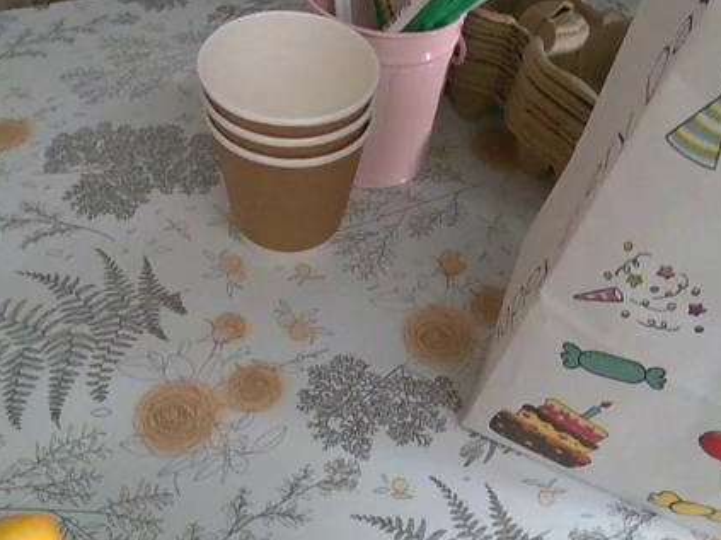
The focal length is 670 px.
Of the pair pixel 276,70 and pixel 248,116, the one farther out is pixel 276,70.
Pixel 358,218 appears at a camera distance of 43 centimetres.
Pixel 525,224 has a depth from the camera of 44 centimetres.
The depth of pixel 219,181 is 44 centimetres.
